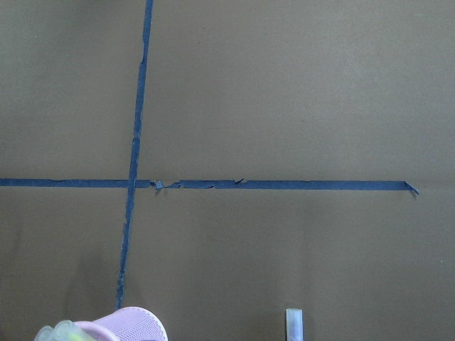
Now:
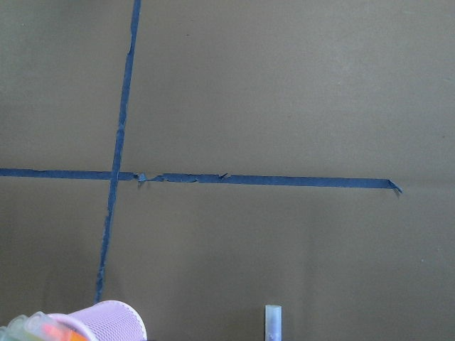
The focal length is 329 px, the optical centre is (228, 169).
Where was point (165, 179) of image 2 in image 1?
[182, 186]
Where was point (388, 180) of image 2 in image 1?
[404, 182]
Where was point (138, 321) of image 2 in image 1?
[159, 326]
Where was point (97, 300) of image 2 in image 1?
[119, 306]
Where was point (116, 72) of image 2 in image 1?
[130, 81]
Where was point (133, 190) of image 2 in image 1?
[150, 197]
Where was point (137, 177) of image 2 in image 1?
[154, 184]
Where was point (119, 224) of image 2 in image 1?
[138, 232]
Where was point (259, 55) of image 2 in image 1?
[271, 60]
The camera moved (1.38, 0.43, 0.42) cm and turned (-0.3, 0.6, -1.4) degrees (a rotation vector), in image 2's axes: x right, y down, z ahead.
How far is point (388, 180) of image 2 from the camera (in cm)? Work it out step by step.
Match in image 1: (404, 182)
Lens distortion: small
With the camera's turn undone = (404, 182) rotated by (0.3, -0.6, 1.4) degrees = (399, 184)
Parallax in x = 399 − 388 = 11 px
Pixels from centre = 399 − 228 = 171 px
Depth = (focal length × move right − pixels from centre × move ahead) ÷ parallax = (329 × 1.38 − 171 × 0.42) ÷ 11 = (454.02 − 71.82) ÷ 11 = 382.2 ÷ 11 = 34.7 cm
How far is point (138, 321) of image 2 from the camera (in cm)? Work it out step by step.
Match in image 1: (159, 326)
Lens distortion: small
With the camera's turn undone = (159, 326) rotated by (0.3, -0.6, 1.4) degrees = (152, 322)
Parallax in x = 152 − 138 = 14 px
Pixels from centre = 152 − 228 = -76 px
Depth = (focal length × move right − pixels from centre × move ahead) ÷ parallax = (329 × 1.38 − (-76) × 0.42) ÷ 14 = (454.02 − (-31.92)) ÷ 14 = 485.94 ÷ 14 = 34.7 cm
